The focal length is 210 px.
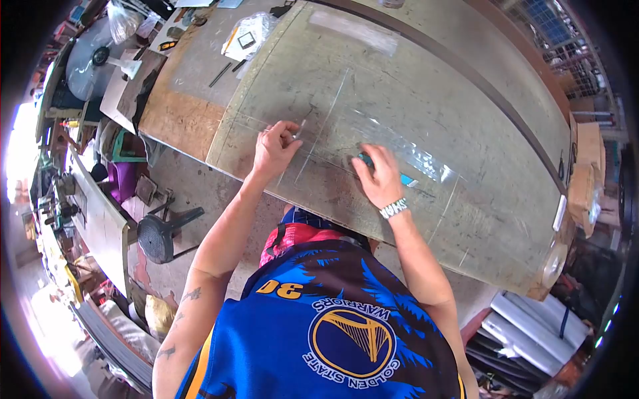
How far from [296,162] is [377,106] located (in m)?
0.243

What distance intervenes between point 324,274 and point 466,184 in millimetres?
473

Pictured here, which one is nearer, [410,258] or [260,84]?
[410,258]

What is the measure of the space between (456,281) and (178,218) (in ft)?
7.901

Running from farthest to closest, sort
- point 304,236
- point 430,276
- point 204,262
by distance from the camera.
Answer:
point 304,236 > point 430,276 > point 204,262

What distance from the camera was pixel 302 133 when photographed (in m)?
0.465

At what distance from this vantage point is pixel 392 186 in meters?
0.373

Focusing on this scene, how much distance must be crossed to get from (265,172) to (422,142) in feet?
1.269

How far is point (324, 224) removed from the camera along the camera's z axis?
645 millimetres

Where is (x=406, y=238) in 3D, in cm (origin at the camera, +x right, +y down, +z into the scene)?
(15.9, 8.0, 36.1)

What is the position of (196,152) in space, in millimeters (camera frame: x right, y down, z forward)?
(-352, -125, 483)

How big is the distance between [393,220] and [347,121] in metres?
0.252

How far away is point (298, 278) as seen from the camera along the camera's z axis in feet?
1.003

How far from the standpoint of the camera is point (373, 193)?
38.9cm

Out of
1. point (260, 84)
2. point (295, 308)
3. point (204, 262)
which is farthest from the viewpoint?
point (260, 84)

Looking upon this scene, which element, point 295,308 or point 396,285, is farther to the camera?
point 396,285

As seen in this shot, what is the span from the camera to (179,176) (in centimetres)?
129.0

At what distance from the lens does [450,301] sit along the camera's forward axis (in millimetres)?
304

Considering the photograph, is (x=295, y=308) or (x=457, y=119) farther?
(x=457, y=119)

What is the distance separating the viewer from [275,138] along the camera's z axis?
1.296ft

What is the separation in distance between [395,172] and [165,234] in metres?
1.251

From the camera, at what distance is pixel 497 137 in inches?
18.23

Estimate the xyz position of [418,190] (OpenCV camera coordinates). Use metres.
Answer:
(0.246, -0.016, 0.488)
